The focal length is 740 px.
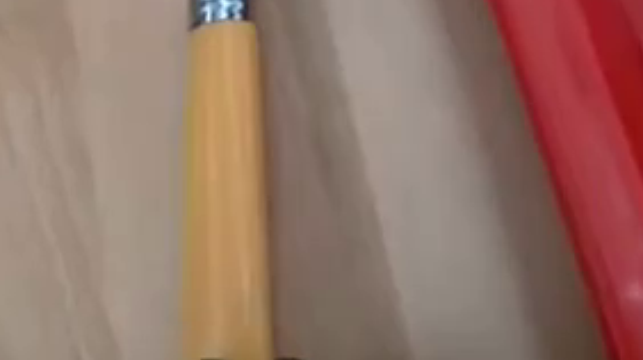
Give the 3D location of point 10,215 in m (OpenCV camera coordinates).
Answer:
(-0.046, 0.005, 0.103)

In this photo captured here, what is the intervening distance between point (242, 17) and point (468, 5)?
0.030m

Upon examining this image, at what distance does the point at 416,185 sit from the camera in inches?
3.98

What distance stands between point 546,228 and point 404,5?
3.5 cm

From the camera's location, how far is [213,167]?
0.099m

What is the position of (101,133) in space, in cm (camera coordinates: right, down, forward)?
(-3.2, -0.7, 10.6)

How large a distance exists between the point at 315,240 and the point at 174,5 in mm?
41

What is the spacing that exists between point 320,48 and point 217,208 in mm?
27

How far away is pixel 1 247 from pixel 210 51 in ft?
0.136

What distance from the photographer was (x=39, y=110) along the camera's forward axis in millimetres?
107

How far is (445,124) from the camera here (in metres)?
0.103

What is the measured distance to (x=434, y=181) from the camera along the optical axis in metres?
0.101

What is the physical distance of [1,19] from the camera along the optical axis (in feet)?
0.364

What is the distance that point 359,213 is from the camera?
0.329ft

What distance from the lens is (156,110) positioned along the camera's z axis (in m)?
0.106

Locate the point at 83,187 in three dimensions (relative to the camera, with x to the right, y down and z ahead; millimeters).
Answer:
(-35, 1, 104)

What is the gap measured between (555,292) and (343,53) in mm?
42

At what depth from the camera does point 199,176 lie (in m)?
0.099
